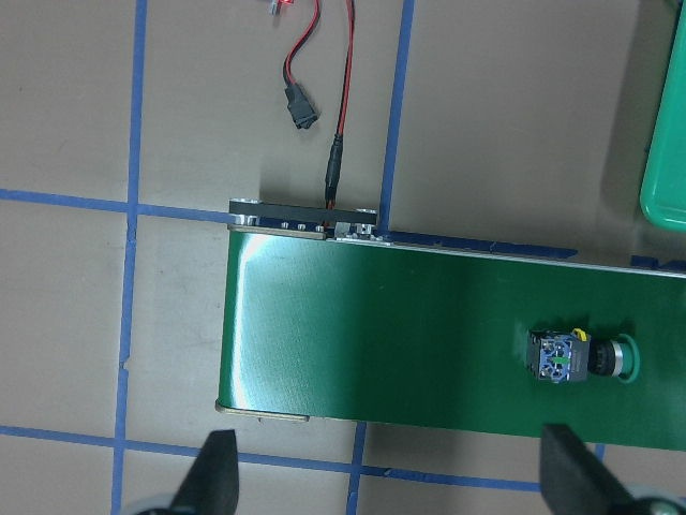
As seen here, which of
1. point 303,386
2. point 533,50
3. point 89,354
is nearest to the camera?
point 303,386

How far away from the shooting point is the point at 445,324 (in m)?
0.41

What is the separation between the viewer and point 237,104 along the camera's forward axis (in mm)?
459

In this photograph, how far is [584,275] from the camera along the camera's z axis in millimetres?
401

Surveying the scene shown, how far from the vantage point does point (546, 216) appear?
46.8 cm

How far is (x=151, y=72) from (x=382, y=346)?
324 millimetres

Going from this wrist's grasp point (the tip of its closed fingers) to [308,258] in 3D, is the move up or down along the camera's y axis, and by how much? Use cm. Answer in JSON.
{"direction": "up", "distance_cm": 5.9}

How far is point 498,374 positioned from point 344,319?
13.6cm

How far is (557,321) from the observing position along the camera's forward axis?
0.41 meters

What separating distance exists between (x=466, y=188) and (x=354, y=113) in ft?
0.41

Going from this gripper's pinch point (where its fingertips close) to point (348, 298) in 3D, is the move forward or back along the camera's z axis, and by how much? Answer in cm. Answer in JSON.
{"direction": "forward", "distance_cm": 24.6}

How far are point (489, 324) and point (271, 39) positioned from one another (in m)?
0.32

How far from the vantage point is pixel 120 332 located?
1.602ft

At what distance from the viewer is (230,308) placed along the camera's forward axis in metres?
0.41

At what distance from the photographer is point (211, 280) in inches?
18.92

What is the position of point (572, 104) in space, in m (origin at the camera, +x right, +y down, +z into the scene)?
(0.208, -0.142, 0.455)

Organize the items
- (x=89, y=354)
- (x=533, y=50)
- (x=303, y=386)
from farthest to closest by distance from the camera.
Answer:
(x=89, y=354) → (x=533, y=50) → (x=303, y=386)

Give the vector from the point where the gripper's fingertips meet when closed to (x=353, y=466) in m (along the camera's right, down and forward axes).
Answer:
(-0.005, 0.151, 0.341)

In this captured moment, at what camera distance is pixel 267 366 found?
0.41 metres

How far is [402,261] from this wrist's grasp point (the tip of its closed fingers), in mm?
251

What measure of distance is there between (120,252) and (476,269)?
0.33 meters

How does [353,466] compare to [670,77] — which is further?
[353,466]

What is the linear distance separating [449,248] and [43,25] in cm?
42.8

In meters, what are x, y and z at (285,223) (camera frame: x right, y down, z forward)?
(-0.050, -0.030, 0.409)

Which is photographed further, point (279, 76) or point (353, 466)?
point (353, 466)

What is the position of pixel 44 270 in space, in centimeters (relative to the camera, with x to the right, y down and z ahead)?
(-29.3, 1.1, 48.2)
